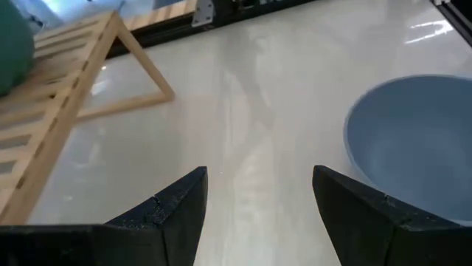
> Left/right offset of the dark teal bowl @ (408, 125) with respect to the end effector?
The lateral shift required before the jaws line up with the dark teal bowl @ (408, 125) is 7.6 inches right.
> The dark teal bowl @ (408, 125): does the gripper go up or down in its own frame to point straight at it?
To aim directly at the dark teal bowl @ (408, 125), the end effector must shift, in its own frame, down.
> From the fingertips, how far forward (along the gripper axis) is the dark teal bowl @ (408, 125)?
The along-axis distance from the fingertips to the dark teal bowl @ (408, 125) works out to 6.8 inches.
